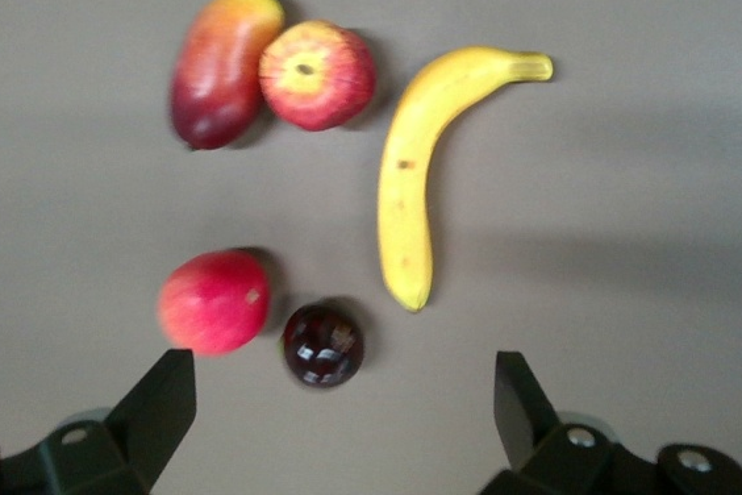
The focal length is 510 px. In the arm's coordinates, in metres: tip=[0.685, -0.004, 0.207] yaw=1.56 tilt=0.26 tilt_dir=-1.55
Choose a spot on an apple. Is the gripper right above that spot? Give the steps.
Apple: pixel (317, 67)
Going straight down, the gripper lands at: (432, 249)
Offset right in the picture: about -0.062 m
Offset up in the picture: about 0.119 m
Picture right, in the arm's axes = (cos(yaw), sin(yaw)) = (cos(1.56), sin(1.56)) = (0.011, 1.000)
Picture up, in the arm's axes = (-sin(yaw), cos(yaw)) = (-1.000, 0.011)
Move = offset right * picture right + offset up * picture up = -0.062 * (0.011, 1.000) + 0.119 * (-1.000, 0.011) = (-0.120, -0.061) m
Target = tip + move = (0.685, -0.004) + (-0.120, -0.061) = (0.565, -0.065) m
Distance to move = sqrt((-0.120)^2 + (-0.061)^2) = 0.135 m
Lined up (within 0.02 m)? 0.135 >= 0.02, so no
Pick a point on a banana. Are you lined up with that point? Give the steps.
Banana: pixel (455, 80)
Going straight down, the gripper lands at: (432, 249)
Offset right in the picture: about 0.018 m
Offset up in the picture: about 0.110 m
Picture right, in the arm's axes = (cos(yaw), sin(yaw)) = (cos(1.56), sin(1.56)) = (0.011, 1.000)
Picture up, in the arm's axes = (-sin(yaw), cos(yaw)) = (-1.000, 0.011)
Move = offset right * picture right + offset up * picture up = 0.018 * (0.011, 1.000) + 0.110 * (-1.000, 0.011) = (-0.110, 0.019) m
Target = tip + move = (0.685, -0.004) + (-0.110, 0.019) = (0.575, 0.015) m
Distance to move = sqrt((-0.110)^2 + 0.019^2) = 0.112 m
Lined up (within 0.02 m)? 0.112 >= 0.02, so no
